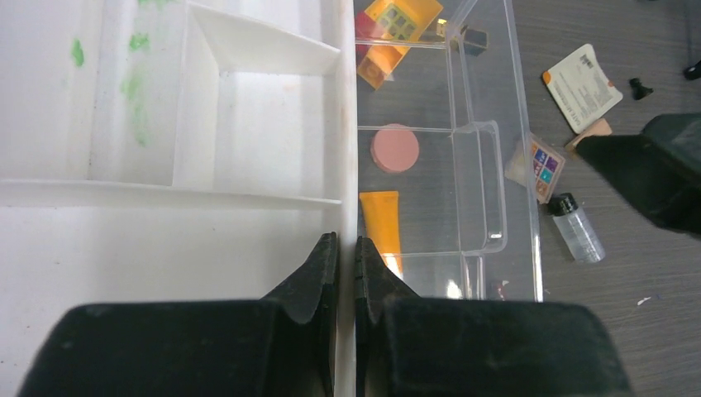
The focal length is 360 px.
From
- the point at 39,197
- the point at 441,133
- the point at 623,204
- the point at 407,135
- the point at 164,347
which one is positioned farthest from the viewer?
the point at 623,204

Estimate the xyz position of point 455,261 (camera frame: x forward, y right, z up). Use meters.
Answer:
(0.424, 0.125, -0.072)

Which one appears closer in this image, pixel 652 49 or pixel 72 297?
pixel 72 297

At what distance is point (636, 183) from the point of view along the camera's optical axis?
237 millimetres

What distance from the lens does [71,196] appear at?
0.130 metres

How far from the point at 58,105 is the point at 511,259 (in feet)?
1.464

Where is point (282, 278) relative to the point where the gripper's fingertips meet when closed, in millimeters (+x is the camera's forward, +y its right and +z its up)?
(5, -27, -16)

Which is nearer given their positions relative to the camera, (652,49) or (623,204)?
(623,204)

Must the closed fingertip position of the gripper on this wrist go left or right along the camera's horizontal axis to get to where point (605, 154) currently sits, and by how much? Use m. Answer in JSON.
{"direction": "right", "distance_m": 0.176}

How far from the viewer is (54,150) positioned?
13.7 centimetres

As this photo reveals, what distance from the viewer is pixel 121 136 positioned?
0.145m

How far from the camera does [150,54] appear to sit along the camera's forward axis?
150 mm

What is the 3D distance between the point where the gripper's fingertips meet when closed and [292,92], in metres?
0.077

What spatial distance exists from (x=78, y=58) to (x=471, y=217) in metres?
0.392

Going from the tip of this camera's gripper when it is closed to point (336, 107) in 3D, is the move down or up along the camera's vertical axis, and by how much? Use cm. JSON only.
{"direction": "up", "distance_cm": 6.1}

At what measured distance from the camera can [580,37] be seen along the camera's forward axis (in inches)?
20.73

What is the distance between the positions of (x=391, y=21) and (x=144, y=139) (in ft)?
1.218

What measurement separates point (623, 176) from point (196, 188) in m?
0.265

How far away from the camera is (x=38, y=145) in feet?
0.441

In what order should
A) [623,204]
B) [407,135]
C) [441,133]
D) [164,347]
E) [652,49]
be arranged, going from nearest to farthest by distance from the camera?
[164,347] → [407,135] → [441,133] → [623,204] → [652,49]

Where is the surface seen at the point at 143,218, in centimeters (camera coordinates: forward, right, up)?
(14.4, -8.4, -0.7)

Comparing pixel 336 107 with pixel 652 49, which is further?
pixel 652 49

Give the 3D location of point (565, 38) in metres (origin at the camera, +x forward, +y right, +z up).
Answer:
(0.517, 0.314, 0.238)

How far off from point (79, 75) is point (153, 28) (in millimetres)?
35

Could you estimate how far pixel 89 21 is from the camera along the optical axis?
0.147 metres

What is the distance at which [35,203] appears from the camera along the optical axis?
0.134 metres

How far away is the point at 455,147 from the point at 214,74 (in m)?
0.340
